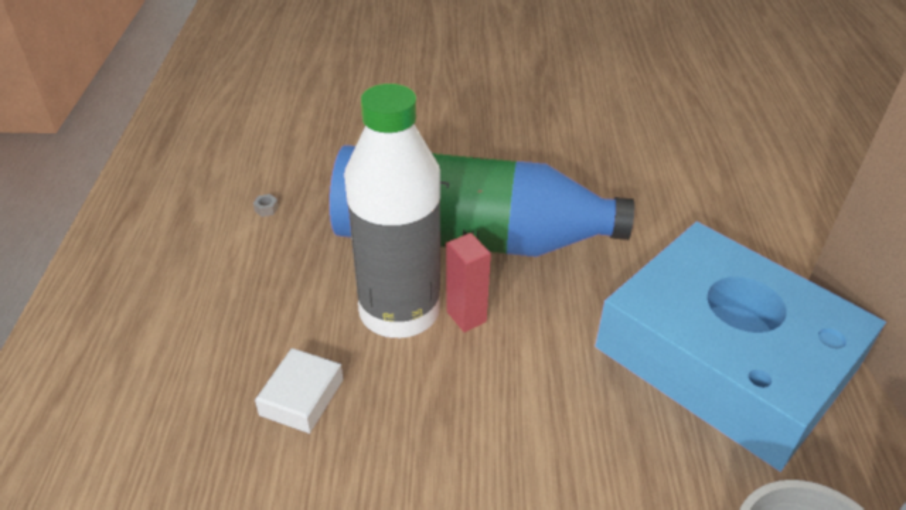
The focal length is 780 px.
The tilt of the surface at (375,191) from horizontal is 66°.
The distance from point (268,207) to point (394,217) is 19.0cm.
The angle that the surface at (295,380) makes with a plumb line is 90°.
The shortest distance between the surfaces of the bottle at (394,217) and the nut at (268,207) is 11.3cm.
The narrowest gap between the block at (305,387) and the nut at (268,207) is 15.2cm.
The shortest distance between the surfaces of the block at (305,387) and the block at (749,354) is 16.5cm.
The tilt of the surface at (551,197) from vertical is 50°.
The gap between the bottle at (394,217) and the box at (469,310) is 0.5cm.
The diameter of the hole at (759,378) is 1.3cm.
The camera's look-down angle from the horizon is 43°.
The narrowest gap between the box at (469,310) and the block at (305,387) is 8.6cm.
